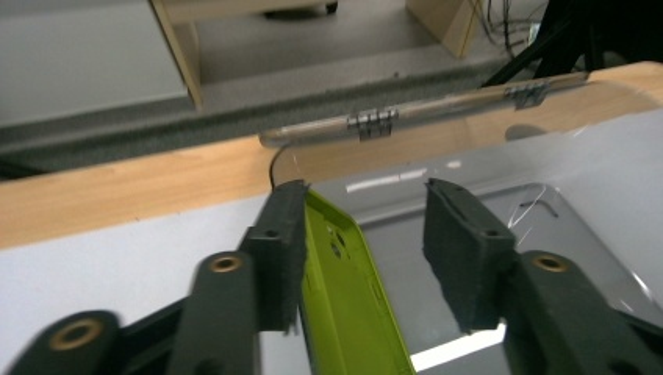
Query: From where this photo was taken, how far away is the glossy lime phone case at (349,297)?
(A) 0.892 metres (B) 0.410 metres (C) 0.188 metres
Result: C
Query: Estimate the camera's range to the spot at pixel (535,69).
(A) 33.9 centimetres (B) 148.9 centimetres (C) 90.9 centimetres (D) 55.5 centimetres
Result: B
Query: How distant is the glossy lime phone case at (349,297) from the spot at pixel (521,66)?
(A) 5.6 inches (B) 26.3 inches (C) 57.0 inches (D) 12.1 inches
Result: C
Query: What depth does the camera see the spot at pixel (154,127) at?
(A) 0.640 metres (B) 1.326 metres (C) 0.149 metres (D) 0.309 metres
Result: B
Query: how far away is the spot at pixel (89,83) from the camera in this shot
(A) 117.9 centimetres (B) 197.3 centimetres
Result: A
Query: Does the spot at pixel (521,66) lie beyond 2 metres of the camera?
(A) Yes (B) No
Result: B
